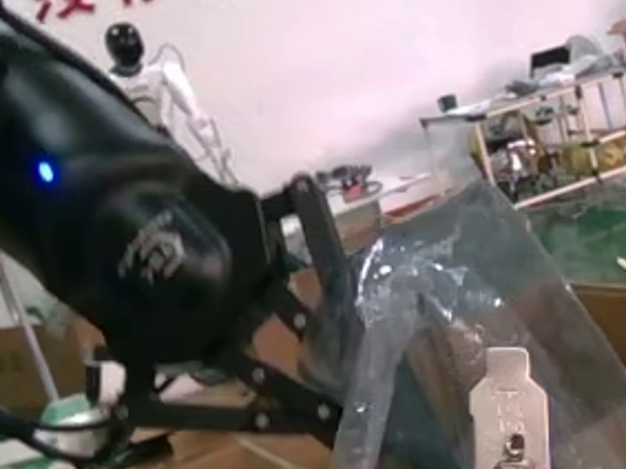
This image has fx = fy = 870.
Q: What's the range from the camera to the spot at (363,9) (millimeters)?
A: About 5659 mm.
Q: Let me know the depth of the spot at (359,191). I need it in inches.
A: That's 129.1 in.
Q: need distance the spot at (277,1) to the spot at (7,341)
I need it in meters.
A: Somewhere around 2.815 m.
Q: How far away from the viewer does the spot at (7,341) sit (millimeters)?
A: Looks like 3637 mm.
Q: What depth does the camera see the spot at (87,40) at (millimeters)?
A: It's about 5176 mm away.
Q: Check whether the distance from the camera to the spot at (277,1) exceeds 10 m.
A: Nope.
